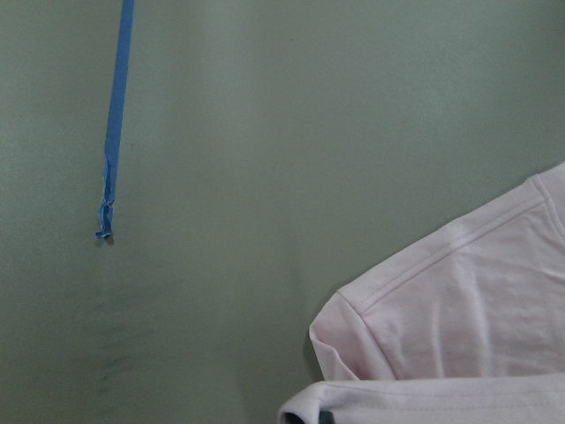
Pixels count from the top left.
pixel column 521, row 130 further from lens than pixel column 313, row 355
yes
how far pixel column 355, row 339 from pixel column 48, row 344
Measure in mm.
about 169 millimeters
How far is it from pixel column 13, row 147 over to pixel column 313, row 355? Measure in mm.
about 237 millimeters
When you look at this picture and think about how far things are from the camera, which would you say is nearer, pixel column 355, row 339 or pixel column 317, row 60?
pixel column 355, row 339
